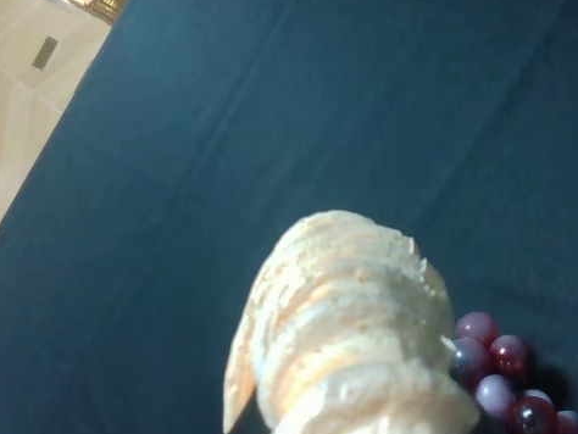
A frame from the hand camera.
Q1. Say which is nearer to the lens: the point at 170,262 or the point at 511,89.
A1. The point at 511,89.

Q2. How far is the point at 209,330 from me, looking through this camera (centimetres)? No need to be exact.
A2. About 45 centimeters.

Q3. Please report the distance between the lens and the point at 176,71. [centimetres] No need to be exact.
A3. About 58 centimeters.

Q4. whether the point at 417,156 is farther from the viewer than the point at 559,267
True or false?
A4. True.

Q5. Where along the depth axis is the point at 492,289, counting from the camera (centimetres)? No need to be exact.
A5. About 34 centimeters.

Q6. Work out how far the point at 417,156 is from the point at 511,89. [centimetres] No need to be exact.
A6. About 6 centimeters.

